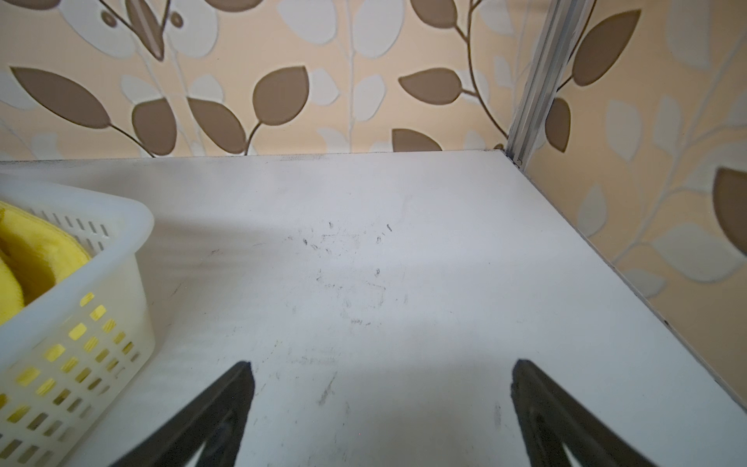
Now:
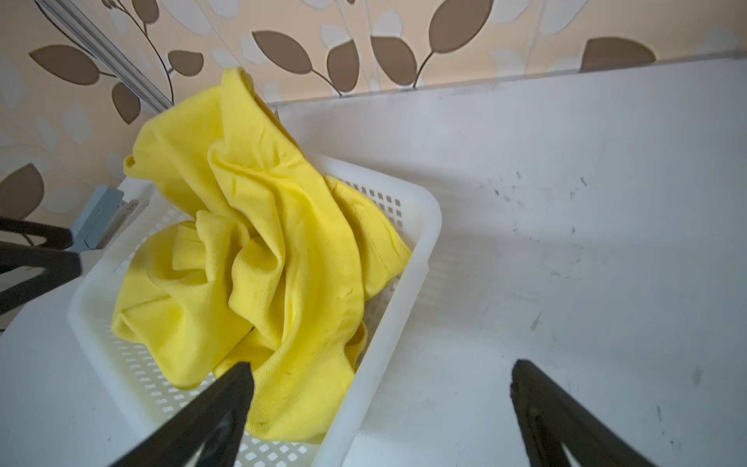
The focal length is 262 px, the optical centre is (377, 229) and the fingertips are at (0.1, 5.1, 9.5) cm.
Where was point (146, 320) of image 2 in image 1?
out of view
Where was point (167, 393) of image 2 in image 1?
out of view
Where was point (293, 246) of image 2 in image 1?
out of view
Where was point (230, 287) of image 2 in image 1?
out of view
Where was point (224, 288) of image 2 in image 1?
out of view
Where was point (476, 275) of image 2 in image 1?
[259, 340]
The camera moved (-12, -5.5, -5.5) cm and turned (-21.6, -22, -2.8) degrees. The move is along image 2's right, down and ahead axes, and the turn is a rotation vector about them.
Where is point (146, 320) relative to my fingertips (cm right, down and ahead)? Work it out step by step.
Match in image 1: out of view, so can't triangulate
Depth by eye ≈ 23.7 cm
Right of the camera ≈ -21.0 cm
Down from the camera ≈ 7.7 cm
From the fingertips = (right, down, depth) - fingertips = (-21.0, 7.7, 23.7) - (0.1, 5.1, 9.5) = (-21.1, 2.6, 14.2) cm
Between the fingers? no
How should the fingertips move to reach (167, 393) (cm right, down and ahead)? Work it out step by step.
Match in image 1: out of view, so can't triangulate
Depth by eye ≈ 23.3 cm
Right of the camera ≈ -18.8 cm
Down from the camera ≈ 13.6 cm
From the fingertips = (right, down, depth) - fingertips = (-18.8, 13.6, 23.3) - (0.1, 5.1, 9.5) = (-18.9, 8.5, 13.8) cm
Between the fingers? no
